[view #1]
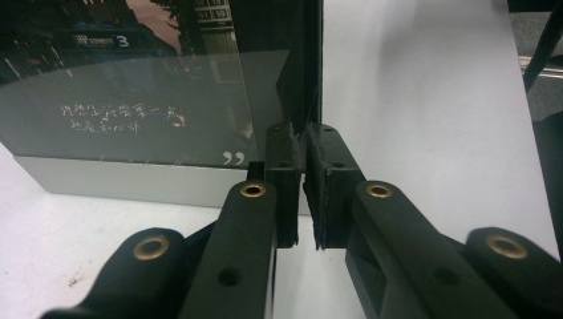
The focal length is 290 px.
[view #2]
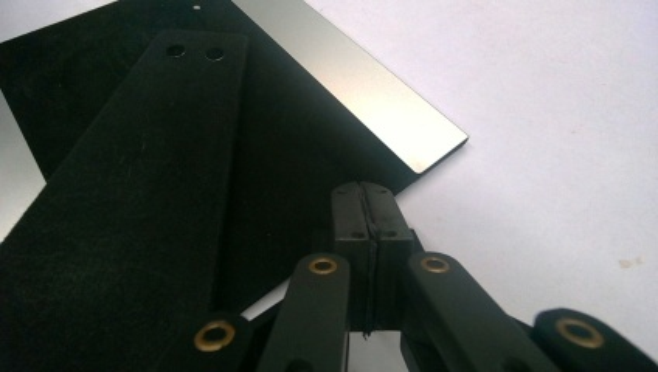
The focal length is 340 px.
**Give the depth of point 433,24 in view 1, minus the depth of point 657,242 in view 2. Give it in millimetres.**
99

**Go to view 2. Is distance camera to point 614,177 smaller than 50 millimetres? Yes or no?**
no

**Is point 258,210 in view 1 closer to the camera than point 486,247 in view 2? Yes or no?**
yes

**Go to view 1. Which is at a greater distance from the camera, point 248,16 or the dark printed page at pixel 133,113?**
dark printed page at pixel 133,113

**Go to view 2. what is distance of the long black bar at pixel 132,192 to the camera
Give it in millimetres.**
94

